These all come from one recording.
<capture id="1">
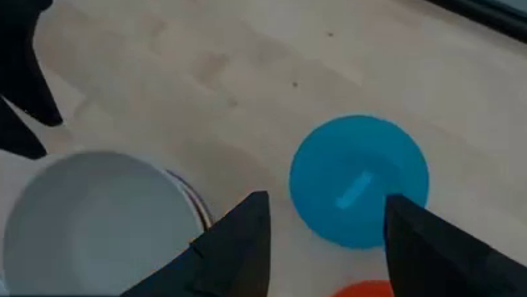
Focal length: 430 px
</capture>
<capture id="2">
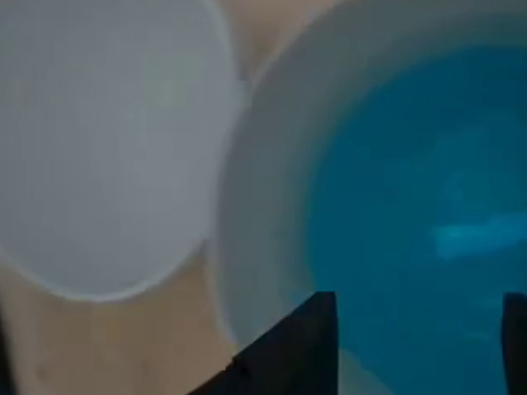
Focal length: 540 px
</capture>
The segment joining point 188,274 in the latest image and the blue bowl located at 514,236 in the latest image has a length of 17.1 cm.
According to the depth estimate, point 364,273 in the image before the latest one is 38.3 cm from the camera.
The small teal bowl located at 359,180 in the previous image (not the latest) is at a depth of 41.2 cm.
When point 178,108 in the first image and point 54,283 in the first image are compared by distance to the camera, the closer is point 54,283 in the first image.
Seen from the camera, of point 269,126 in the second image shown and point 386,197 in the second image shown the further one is point 386,197 in the second image shown.
